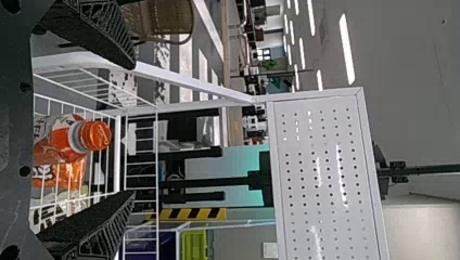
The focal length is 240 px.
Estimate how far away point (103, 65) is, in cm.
28.7
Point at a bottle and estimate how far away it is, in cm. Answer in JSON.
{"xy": [67, 137], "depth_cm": 28.2}
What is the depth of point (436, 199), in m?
1.964
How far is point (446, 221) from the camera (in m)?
1.784
